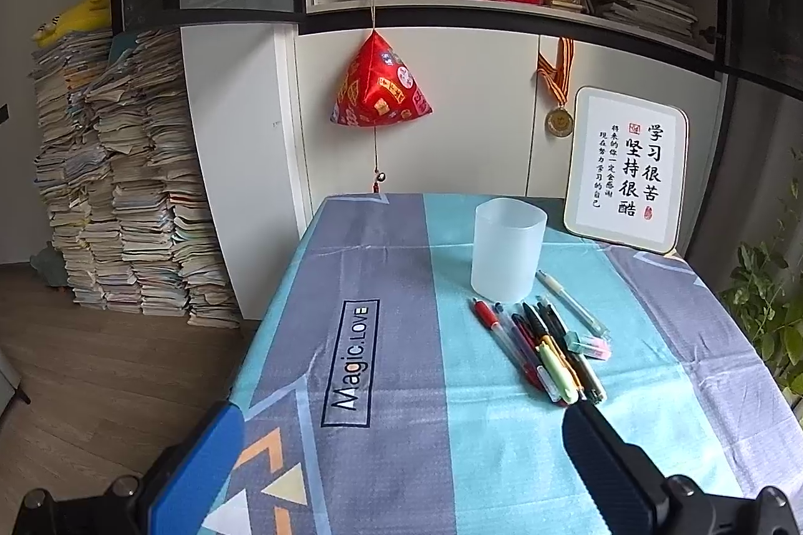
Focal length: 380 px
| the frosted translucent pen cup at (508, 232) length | 117 millimetres |
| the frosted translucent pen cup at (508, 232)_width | 72 millimetres |
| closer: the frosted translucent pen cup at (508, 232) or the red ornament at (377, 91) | the frosted translucent pen cup |
